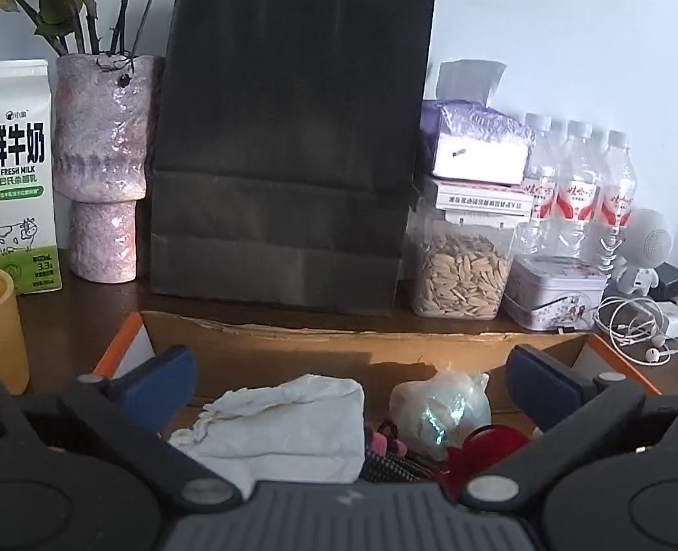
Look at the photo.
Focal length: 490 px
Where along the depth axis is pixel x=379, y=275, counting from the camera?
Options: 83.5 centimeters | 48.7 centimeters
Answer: 48.7 centimeters
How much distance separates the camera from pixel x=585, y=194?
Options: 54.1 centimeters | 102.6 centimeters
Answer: 54.1 centimeters
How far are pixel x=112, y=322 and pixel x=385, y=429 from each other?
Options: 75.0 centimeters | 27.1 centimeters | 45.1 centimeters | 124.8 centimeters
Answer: 27.1 centimeters
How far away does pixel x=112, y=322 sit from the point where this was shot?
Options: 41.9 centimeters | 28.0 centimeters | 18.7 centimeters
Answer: 41.9 centimeters
